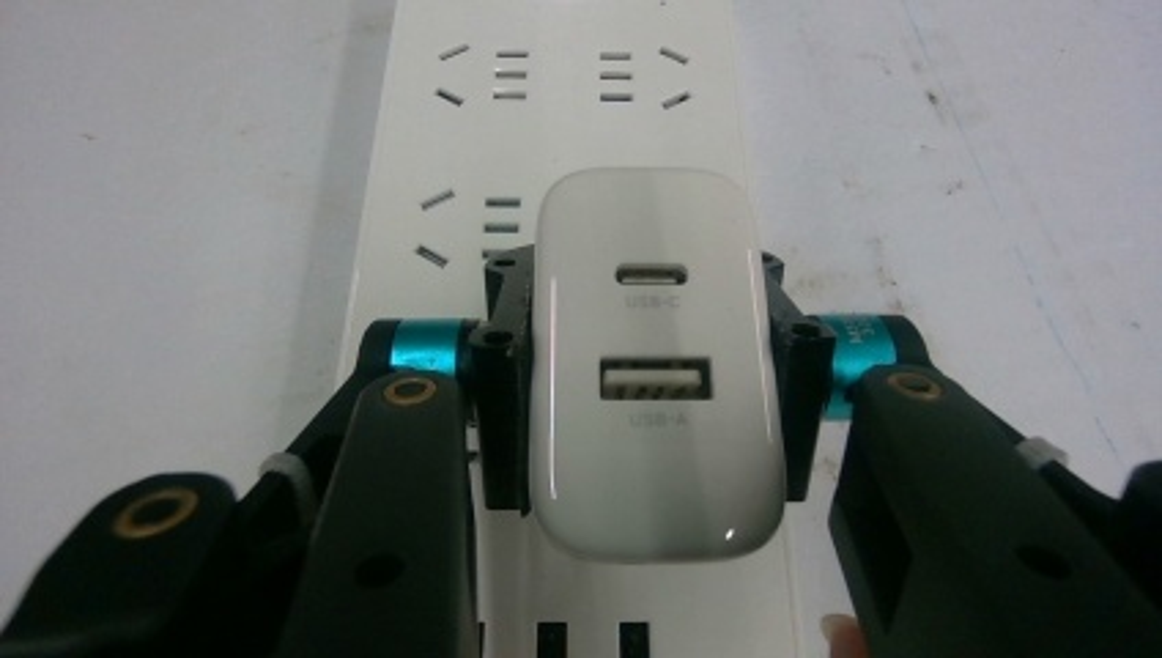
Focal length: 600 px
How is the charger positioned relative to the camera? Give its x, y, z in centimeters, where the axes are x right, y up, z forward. (1.1, -0.6, 8.7)
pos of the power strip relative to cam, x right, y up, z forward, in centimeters (-0.5, 4.7, 13.7)
